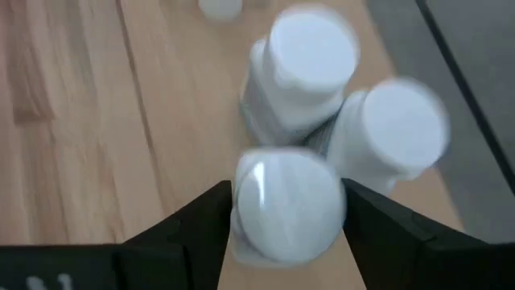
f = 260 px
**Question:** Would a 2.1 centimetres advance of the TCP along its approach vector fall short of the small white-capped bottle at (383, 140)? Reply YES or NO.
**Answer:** NO

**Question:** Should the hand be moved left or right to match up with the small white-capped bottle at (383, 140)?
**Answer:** right

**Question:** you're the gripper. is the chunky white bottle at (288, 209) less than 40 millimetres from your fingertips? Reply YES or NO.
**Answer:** YES

